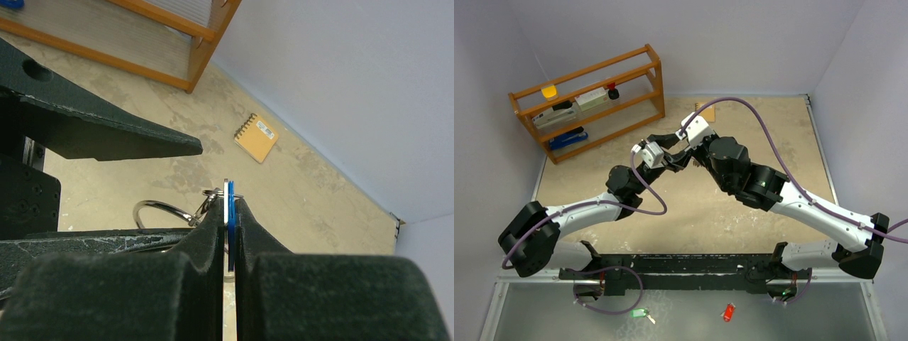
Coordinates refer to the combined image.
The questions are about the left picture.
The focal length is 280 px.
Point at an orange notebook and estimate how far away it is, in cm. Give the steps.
Position in the image: (255, 138)
Opposite edges: (242, 125), (271, 149)
Apparent size = √((271 − 242)² + (149 − 125)²) = 38 px
True size ≈ 8.6 cm
Depth = focal length × true size / apparent size = 280 × 8.6 / 38 = 63.4 cm
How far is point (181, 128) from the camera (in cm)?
56.3
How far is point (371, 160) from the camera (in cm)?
70.1
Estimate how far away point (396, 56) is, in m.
0.52
